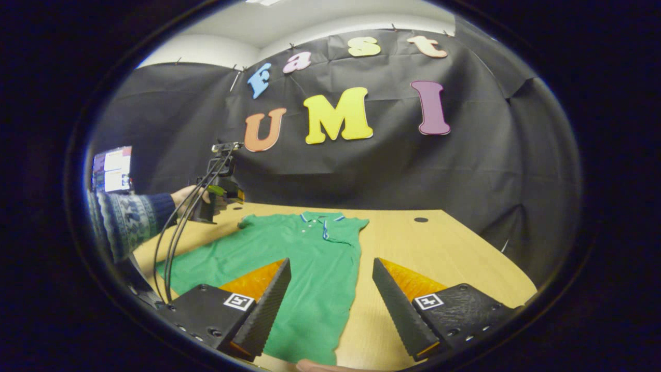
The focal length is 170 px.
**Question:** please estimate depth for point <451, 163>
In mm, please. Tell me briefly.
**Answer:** Depth: 573 millimetres.

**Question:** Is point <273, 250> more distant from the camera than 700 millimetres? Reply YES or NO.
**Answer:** NO

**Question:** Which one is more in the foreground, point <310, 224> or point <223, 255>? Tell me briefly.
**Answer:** Going with point <223, 255>.

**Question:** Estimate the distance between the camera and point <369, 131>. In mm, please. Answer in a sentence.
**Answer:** It's roughly 694 millimetres from the lens.

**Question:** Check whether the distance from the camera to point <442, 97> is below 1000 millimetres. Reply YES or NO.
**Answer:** YES

